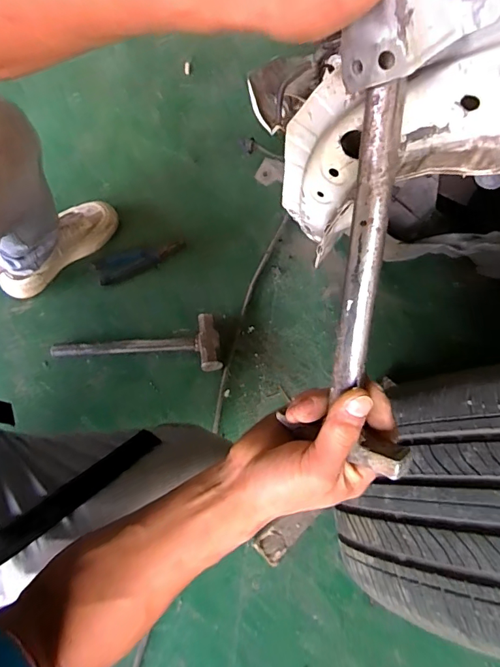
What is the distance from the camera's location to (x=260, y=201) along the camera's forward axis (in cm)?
100.7

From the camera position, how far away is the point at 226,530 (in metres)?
0.32

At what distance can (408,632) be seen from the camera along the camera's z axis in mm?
787

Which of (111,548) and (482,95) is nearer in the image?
(482,95)

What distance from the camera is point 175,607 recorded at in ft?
2.30

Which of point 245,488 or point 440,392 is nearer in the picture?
point 245,488

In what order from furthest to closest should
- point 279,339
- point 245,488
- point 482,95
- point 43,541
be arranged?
point 279,339 → point 43,541 → point 245,488 → point 482,95

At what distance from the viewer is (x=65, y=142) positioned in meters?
1.03

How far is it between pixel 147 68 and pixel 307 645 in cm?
130.9

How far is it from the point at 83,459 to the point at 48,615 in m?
0.19

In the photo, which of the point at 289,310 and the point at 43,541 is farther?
the point at 289,310

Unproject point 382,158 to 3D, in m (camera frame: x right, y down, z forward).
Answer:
(0.077, -0.101, 0.258)

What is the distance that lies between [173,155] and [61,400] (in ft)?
2.04

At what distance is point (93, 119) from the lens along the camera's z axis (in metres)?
1.07

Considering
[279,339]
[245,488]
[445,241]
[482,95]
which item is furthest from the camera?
[279,339]

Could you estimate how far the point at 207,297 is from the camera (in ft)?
3.03

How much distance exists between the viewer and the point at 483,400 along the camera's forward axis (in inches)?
13.17

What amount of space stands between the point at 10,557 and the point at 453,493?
1.357 ft

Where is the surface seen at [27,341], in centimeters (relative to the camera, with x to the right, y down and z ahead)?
(-43.1, 1.5, 86.2)

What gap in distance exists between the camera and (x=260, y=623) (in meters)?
0.70

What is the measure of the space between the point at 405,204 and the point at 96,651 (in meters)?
0.89

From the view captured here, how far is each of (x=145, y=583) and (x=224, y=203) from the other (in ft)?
2.71

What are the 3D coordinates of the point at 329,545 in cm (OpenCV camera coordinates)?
(13.4, 35.8, 75.2)
